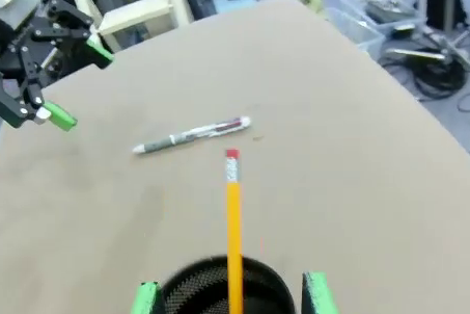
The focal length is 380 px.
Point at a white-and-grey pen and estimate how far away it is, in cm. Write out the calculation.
Position in the image: (190, 135)
Edges: (132, 151), (250, 121)
Apparent span = √((250 − 132)² + (151 − 121)²) = 122 px
Actual span ≈ 14.4 cm
Distance = focal length × actual span / apparent span = 380 × 14.4 / 122 = 44.9 cm
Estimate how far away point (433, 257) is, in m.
0.27
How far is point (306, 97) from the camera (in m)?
0.42
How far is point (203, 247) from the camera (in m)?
0.34
